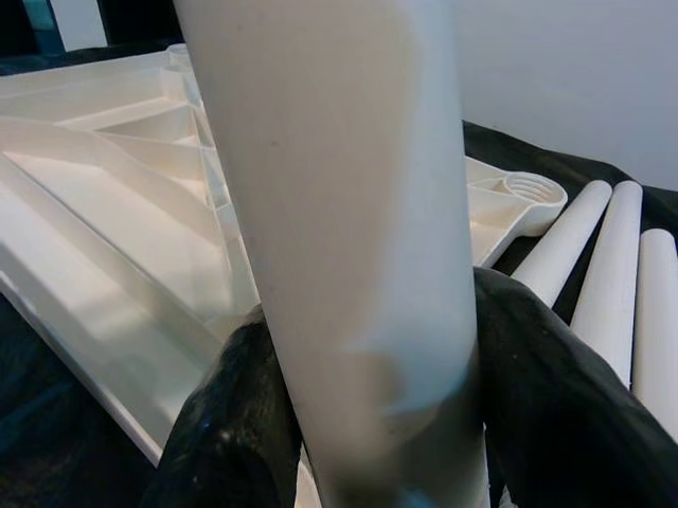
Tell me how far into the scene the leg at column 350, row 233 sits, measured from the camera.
5.7 cm
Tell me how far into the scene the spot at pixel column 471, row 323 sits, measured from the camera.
6.8 cm
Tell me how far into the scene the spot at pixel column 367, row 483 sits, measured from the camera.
7.0 cm
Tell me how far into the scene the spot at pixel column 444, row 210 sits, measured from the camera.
6.1 cm
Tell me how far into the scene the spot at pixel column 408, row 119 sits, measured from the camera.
5.6 cm
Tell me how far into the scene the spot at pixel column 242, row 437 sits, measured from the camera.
5.7 cm
